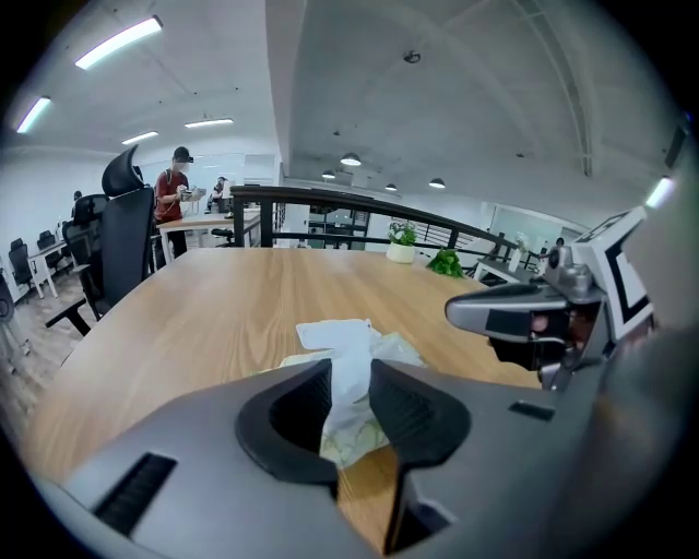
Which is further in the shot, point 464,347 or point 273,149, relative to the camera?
point 273,149

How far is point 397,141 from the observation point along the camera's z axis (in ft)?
12.662

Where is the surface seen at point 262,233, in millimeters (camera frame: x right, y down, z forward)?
(-450, -244, 787)

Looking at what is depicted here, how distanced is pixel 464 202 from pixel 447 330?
6.387m

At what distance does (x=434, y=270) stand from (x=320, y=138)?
5.266m

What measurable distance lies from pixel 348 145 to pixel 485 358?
5857mm

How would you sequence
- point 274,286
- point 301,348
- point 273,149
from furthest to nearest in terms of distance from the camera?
point 273,149 → point 274,286 → point 301,348

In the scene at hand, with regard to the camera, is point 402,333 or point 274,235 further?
point 274,235

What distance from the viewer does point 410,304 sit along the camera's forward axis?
15.15 inches

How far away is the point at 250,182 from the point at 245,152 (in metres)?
0.893

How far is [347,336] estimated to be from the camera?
0.181m

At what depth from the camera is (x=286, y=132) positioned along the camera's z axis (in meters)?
2.068

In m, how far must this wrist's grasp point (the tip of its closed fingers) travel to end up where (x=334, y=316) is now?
0.198

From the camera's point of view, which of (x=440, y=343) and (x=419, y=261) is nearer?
(x=440, y=343)

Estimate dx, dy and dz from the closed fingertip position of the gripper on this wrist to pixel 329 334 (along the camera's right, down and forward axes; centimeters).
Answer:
(-3.1, 1.0, 7.3)

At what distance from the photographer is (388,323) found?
30.4 centimetres

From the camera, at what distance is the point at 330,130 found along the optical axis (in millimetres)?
3515

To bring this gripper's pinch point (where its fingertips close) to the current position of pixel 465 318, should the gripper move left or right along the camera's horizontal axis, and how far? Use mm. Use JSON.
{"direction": "right", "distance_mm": 93}

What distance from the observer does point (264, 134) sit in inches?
128.70

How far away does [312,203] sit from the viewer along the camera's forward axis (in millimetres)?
781

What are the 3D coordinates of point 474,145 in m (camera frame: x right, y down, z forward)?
(3.340, -3.576, 3.015)

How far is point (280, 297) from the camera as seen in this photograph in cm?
33.5

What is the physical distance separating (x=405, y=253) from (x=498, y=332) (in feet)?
2.070

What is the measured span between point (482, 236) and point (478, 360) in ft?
5.395

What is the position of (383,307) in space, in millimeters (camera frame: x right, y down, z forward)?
(77, 61, 357)

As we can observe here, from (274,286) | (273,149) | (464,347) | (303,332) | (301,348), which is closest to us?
(303,332)

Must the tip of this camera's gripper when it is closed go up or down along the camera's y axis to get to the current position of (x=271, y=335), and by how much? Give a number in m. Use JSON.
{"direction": "down", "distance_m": 0.034}
